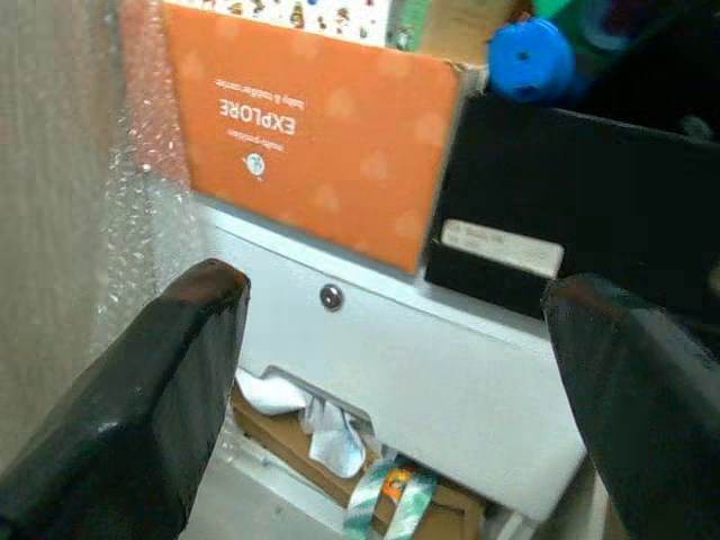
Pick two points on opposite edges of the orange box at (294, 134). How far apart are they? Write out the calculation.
True size: about 13.3 cm
Edge pixels: (277, 219), (315, 35)
Apparent size = sqrt((315 - 277)^2 + (219 - 35)^2) = 188 px
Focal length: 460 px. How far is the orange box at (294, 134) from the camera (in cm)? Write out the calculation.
Distance from the camera = focal length * true size / apparent size = 460 * 13.3 / 188 = 32.5 cm
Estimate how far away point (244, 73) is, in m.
0.311
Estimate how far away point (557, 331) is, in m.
0.096
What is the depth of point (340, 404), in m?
0.441
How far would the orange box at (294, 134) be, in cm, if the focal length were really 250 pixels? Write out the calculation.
Distance from the camera = focal length * true size / apparent size = 250 * 13.3 / 188 = 17.7 cm
